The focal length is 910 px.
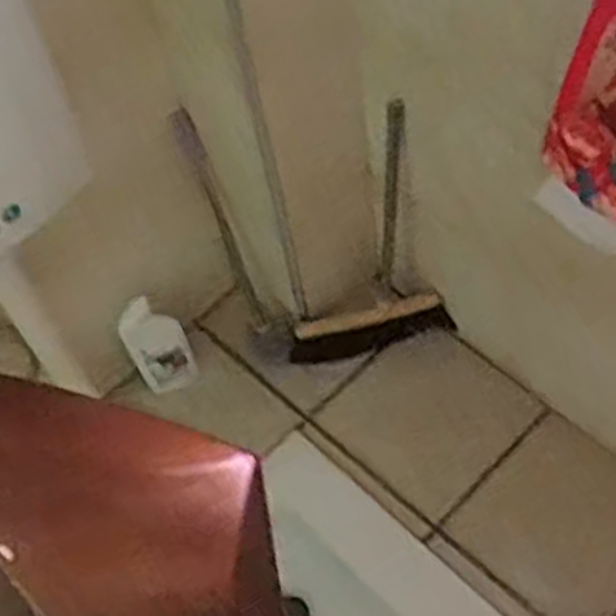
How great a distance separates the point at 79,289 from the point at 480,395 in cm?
68.5

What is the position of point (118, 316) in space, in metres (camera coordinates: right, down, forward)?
(-0.305, 0.018, 1.530)

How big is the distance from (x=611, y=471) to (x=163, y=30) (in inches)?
37.68

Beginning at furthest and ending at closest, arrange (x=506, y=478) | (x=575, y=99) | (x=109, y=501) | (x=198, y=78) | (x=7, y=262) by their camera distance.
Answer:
(x=506, y=478) → (x=198, y=78) → (x=7, y=262) → (x=575, y=99) → (x=109, y=501)

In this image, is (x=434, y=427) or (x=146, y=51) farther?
(x=434, y=427)

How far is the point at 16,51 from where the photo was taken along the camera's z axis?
3.368ft

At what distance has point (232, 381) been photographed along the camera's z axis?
1635mm

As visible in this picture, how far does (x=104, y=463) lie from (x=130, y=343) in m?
1.033

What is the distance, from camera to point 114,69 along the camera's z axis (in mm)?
1349

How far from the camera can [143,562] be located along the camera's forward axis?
520mm

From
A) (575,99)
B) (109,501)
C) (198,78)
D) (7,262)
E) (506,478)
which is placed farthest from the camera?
(506,478)

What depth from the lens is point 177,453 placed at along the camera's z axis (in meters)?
0.524

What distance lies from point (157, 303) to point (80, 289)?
122 mm

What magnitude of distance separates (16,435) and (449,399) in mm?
1130

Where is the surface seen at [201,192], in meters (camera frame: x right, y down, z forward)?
(-0.165, -0.179, 1.496)

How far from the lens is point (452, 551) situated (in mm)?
1438

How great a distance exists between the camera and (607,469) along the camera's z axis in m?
1.467

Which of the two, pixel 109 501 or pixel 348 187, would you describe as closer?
pixel 109 501

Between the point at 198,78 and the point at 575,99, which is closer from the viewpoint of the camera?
the point at 575,99

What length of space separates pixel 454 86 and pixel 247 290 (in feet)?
1.757

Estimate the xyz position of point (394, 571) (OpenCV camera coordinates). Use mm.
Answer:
(141, 435, 1466)

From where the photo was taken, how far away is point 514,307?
145.4 centimetres

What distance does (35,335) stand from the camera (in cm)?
135.4
